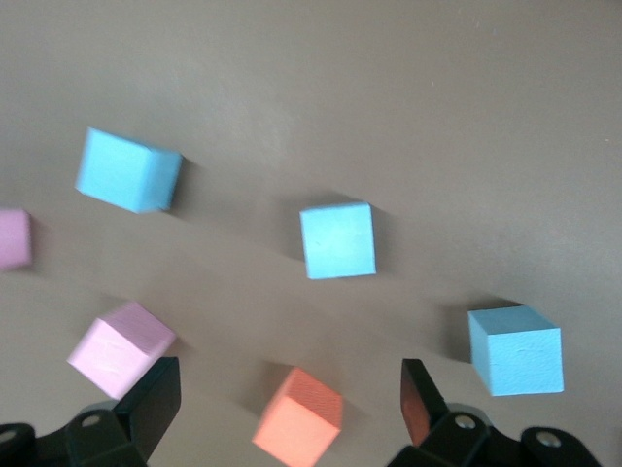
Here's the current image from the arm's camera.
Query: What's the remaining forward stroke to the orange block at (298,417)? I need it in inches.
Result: ~7.1 inches
